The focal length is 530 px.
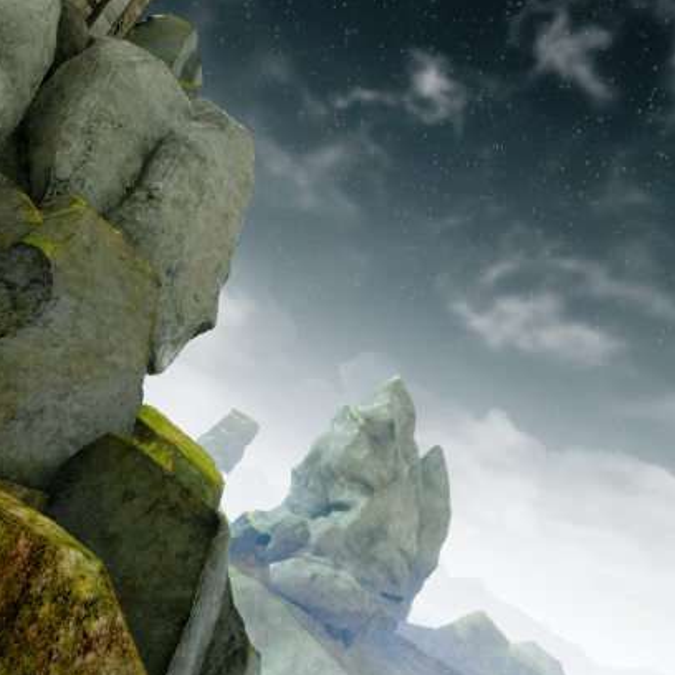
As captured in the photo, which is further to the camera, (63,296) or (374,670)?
(374,670)

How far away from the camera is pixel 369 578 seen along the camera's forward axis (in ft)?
169

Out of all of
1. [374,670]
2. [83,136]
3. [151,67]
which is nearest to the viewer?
[83,136]

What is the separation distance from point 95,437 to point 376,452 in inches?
2063

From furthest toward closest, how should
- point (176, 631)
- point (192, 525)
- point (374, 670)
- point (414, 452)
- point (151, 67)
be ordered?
point (414, 452)
point (374, 670)
point (151, 67)
point (192, 525)
point (176, 631)

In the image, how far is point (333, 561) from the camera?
50824mm

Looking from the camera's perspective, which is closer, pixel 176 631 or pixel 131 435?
pixel 176 631

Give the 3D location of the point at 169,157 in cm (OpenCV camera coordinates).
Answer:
(-573, -607, 1764)

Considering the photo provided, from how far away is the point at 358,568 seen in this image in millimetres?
51495

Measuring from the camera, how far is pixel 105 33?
20592 mm

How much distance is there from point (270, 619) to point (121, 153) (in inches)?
1576

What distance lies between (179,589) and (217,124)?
55.6 ft

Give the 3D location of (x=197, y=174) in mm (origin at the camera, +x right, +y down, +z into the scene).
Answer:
(-5070, -5845, 18770)

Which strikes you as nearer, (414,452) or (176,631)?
(176,631)

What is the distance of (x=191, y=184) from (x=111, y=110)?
3438 mm

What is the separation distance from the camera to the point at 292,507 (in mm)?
60002

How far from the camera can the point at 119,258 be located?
13.1 m

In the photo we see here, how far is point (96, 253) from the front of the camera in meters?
12.5

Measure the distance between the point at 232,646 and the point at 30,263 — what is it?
9.73 metres

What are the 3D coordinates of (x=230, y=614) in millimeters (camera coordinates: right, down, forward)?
(-2478, 6360, 11993)

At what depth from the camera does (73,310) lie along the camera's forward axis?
1150cm

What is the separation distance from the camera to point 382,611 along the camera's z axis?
49.5m

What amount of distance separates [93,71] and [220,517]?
539 inches
